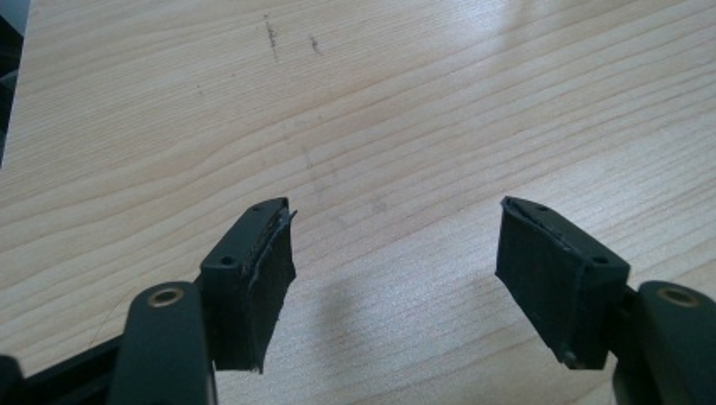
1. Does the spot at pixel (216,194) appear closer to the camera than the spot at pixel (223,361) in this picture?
No.
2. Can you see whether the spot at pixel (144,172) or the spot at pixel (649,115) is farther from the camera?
The spot at pixel (144,172).
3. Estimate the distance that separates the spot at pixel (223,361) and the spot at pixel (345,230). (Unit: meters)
0.074 m.
